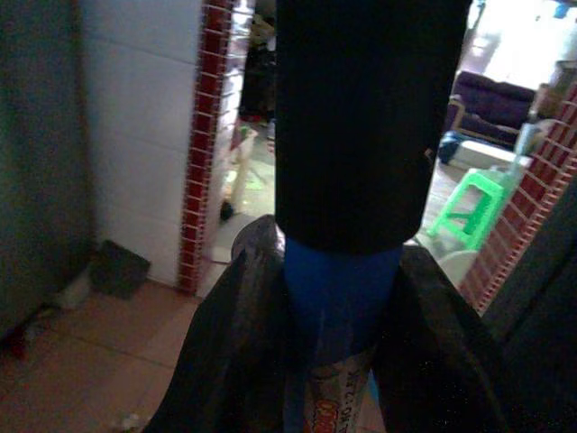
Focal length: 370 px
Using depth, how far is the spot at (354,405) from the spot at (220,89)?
93.9 cm
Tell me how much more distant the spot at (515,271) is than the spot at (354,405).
93.5 cm
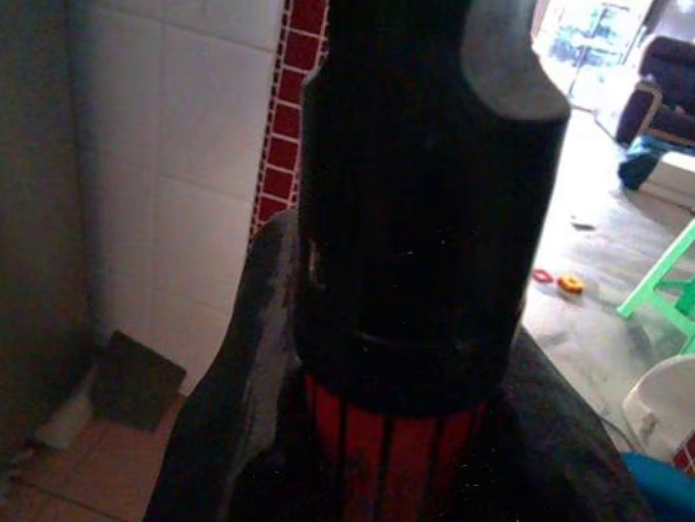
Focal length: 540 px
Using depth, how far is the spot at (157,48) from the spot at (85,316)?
48.3 cm
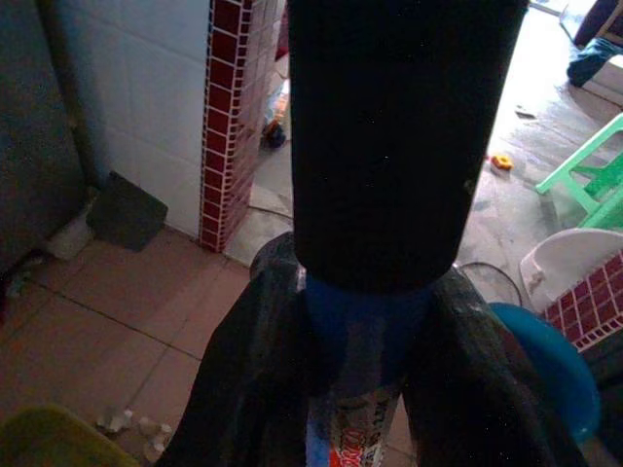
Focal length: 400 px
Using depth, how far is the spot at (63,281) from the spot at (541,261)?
131.1 cm
